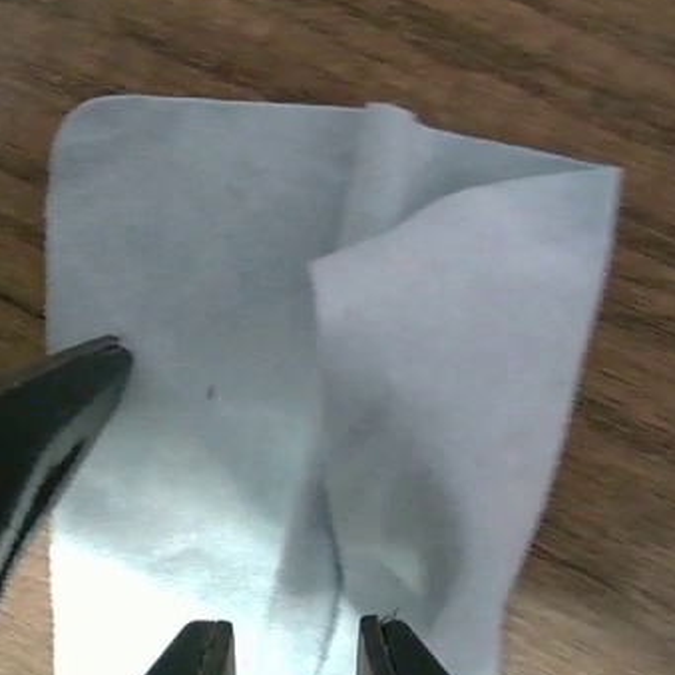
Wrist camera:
Operator: I need to point straight at the cloth located at (349, 295). How much left/right, how much up/down?
A. 0.8 cm right; 3.6 cm up B. 0.8 cm right; 3.6 cm down
Robot: A.
Operator: Along the direction of approach, how far does the cloth located at (349, 295) lie ahead of the tips?
A. 5.6 cm B. 3.3 cm
Robot: B.
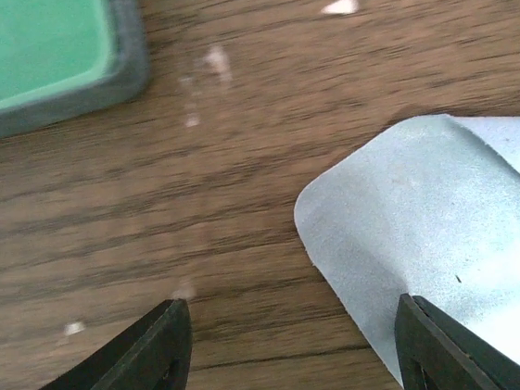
Operator: I need to point straight at the small light blue cloth located at (452, 211). How much left/right, how much up/down?
A. 4.2 cm left; 2.6 cm up B. 4.2 cm left; 2.6 cm down C. 4.2 cm right; 2.6 cm down D. 4.2 cm right; 2.6 cm up
Robot: D.
Operator: Along the direction of approach, how far does the small light blue cloth located at (452, 211) lie ahead of the tips?
Robot: 1.2 cm
